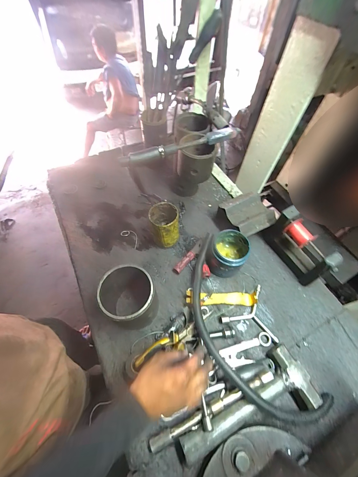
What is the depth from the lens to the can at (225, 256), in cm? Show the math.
Edges: (227, 229), (227, 277)
Physical span across the view ≈ 12.4 cm
Span in the image = 277 - 229 = 48 px
Focal length ≈ 210 px
Distance from the camera = focal length · physical span / span in the image = 210 · 12.4 / 48 = 54.2 cm
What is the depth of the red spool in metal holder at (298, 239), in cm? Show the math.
Edges: (280, 214), (335, 271)
Physical span across the view ≈ 19.7 cm
Span in the image = √((335 - 280)² + (271 - 214)²) = 79 px
Distance from the camera = focal length · physical span / span in the image = 210 · 19.7 / 79 = 52.4 cm
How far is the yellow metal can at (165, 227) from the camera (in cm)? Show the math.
Edges: (160, 202), (171, 247)
Physical span across the view ≈ 12.6 cm
Span in the image = √((171 - 160)² + (247 - 202)²) = 46 px
Distance from the camera = focal length · physical span / span in the image = 210 · 12.6 / 46 = 57.5 cm
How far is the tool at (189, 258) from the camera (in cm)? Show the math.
Edges: (202, 241), (173, 272)
Physical span across the view ≈ 11.5 cm
Span in the image = √((202 - 173)² + (272 - 241)²) = 42 px
Distance from the camera = focal length · physical span / span in the image = 210 · 11.5 / 42 = 57.5 cm
